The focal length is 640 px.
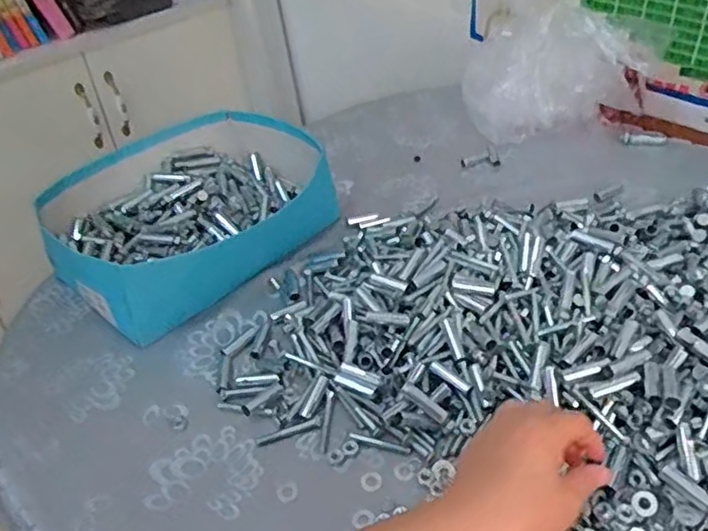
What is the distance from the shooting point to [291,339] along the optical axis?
598 mm

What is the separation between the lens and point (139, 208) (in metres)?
0.729

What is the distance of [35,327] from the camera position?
2.151 ft

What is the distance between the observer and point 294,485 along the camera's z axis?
0.493 m

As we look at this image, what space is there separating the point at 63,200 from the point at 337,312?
0.337m

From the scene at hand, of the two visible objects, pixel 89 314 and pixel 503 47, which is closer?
pixel 89 314

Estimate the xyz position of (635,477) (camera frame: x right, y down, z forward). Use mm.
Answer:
(205, 154, 466)

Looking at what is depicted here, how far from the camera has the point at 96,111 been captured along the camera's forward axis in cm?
124.7

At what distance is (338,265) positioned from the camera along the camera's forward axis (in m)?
0.679

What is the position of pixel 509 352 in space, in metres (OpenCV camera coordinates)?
(0.134, 0.074, 0.547)

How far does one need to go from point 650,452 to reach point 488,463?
0.530 feet

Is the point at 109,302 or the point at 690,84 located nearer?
the point at 109,302

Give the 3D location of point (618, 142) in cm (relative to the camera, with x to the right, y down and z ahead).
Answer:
(35.2, -16.3, 85.1)

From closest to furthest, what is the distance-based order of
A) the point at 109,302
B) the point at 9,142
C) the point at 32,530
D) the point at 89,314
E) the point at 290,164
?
1. the point at 32,530
2. the point at 109,302
3. the point at 89,314
4. the point at 290,164
5. the point at 9,142

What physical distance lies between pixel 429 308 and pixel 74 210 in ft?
1.357

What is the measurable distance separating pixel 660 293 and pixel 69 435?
1.734 feet

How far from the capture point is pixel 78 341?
2.077ft

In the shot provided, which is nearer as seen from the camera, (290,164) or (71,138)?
(290,164)

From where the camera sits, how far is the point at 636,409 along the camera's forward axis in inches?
18.82

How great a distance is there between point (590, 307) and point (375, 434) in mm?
215

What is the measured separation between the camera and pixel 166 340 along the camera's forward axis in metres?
0.625

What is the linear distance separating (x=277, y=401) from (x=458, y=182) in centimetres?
39.0

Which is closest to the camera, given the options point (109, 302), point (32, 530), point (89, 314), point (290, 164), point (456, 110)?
point (32, 530)
